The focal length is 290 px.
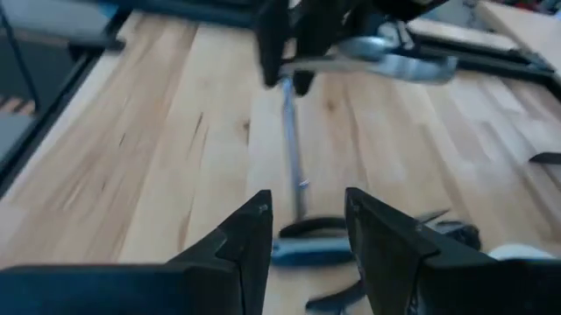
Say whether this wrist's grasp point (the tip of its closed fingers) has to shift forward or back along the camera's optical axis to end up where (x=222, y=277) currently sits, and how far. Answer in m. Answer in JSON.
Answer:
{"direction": "back", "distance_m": 0.064}

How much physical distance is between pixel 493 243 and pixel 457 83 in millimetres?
288

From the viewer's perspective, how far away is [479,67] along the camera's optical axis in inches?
19.49

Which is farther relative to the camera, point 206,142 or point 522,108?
point 522,108

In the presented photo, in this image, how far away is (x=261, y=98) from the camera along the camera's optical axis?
1.103 feet

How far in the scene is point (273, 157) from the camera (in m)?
0.283

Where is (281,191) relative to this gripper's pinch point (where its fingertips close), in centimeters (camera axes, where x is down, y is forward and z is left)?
(1.2, 15.2, 0.8)

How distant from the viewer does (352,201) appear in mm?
96

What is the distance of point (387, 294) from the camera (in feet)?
0.240

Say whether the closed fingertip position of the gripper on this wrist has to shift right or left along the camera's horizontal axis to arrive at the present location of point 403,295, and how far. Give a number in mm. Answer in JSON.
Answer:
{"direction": "right", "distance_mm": 18}

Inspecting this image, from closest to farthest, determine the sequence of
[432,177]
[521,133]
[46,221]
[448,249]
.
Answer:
[448,249] < [46,221] < [432,177] < [521,133]

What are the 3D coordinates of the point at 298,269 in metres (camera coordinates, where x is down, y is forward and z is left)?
(0.086, 0.218, -0.015)

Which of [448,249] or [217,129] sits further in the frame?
[217,129]

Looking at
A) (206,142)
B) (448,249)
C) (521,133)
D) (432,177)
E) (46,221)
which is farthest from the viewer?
(521,133)

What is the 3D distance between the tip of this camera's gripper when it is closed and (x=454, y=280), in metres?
0.063

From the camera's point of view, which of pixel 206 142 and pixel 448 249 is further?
pixel 206 142

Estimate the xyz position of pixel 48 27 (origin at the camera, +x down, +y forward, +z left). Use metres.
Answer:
(-0.157, 0.339, 0.278)

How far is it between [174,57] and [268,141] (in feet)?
0.560

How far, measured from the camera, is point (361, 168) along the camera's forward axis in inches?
11.77

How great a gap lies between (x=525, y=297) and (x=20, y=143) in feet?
1.052

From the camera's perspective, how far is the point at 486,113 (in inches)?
16.49

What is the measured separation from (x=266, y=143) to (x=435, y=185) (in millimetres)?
187

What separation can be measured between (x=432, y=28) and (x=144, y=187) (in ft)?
2.002

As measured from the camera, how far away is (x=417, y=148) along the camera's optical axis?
33.8cm

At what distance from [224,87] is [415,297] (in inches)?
12.25

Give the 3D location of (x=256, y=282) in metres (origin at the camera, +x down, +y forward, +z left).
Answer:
(0.033, 0.074, 0.006)

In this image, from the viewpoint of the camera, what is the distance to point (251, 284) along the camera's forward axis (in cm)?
6.8
